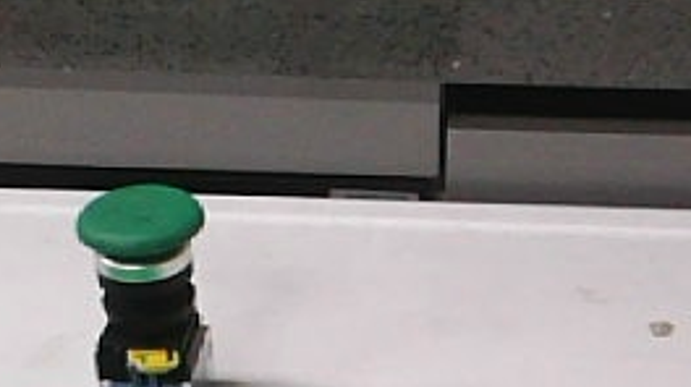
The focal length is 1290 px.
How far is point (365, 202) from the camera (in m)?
0.554
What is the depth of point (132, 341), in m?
0.391
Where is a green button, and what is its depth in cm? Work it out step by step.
Location: (134, 223)
Edges: (80, 235), (203, 210)
Size in the image = sqrt((203 - 80)^2 + (235 - 210)^2) = 126 px
Physical size ≈ 3.7 cm
Distance from the camera = focal length * physical size / size in the image = 1290 * 3.7 / 126 = 37.9 cm
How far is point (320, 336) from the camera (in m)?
0.465
